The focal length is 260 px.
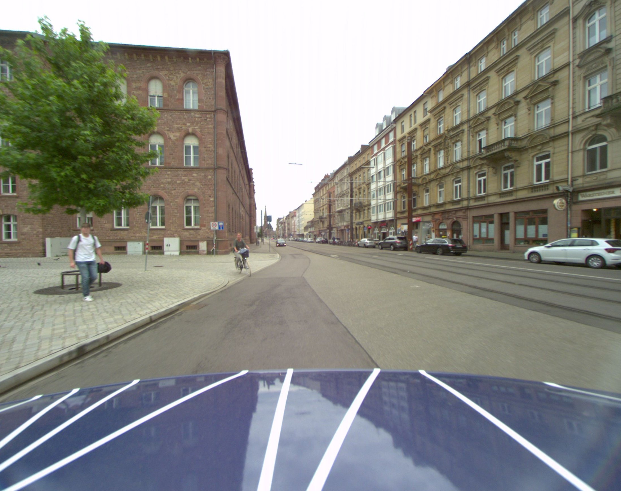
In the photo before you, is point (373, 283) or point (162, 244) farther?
point (162, 244)

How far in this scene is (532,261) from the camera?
1557 cm

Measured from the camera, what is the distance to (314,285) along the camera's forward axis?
28.2 ft

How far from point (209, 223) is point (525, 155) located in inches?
995

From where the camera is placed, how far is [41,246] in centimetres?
1624

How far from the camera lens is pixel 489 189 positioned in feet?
78.6

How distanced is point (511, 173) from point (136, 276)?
27.5m

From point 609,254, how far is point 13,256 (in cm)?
3356

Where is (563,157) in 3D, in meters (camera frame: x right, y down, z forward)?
(16.71, -5.87, 18.42)

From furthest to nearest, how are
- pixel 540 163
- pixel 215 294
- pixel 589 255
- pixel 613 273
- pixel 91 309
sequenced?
pixel 540 163
pixel 589 255
pixel 613 273
pixel 215 294
pixel 91 309

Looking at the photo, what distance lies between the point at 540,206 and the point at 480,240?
6.07 meters

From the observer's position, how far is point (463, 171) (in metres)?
26.6

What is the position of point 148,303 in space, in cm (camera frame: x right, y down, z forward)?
(-409, 144, 616)

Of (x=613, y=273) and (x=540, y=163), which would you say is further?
(x=540, y=163)

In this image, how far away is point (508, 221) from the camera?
75.5 feet

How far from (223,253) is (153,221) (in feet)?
22.9

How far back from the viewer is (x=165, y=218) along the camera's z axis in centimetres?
2314

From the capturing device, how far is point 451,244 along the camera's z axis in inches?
843

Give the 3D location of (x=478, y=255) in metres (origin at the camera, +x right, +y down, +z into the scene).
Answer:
(13.37, 0.83, 21.84)

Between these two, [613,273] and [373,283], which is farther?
[613,273]

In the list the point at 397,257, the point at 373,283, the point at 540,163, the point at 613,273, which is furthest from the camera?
the point at 540,163

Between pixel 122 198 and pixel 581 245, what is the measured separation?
66.3 ft

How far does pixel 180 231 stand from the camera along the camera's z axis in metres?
20.4
